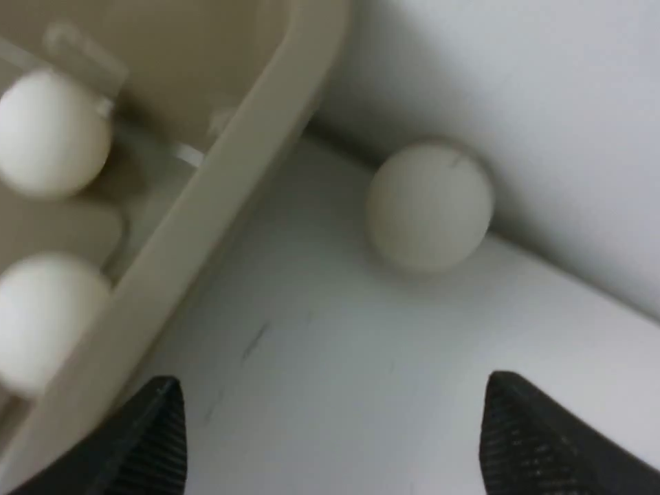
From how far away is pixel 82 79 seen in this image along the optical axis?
253 mm

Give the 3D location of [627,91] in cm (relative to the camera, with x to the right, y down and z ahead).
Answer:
(6.7, -3.5, 14.5)

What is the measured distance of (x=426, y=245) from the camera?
0.617ft

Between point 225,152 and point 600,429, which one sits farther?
point 600,429

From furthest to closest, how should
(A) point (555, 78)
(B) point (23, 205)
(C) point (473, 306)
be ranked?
(B) point (23, 205), (C) point (473, 306), (A) point (555, 78)

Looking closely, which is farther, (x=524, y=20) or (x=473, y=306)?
(x=473, y=306)

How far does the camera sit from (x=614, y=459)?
0.084 meters

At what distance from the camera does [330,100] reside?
21.7 centimetres

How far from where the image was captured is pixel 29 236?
9.19 inches

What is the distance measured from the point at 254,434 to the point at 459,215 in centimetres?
9.6

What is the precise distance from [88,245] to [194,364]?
6.2 centimetres

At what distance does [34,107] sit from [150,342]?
0.118 meters

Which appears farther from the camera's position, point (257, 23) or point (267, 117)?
point (257, 23)

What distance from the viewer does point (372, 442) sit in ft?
0.655

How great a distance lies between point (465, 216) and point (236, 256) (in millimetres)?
83

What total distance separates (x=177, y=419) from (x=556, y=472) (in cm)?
6.4

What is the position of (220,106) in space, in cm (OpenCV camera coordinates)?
(-3.6, -4.6, 20.6)

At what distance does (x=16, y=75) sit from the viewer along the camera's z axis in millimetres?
260

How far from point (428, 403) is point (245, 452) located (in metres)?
0.061

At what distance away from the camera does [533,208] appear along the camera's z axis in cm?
20.4

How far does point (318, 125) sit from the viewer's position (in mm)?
236

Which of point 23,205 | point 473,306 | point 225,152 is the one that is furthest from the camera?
point 23,205

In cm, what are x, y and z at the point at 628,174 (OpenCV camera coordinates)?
(7.8, -1.9, 16.8)
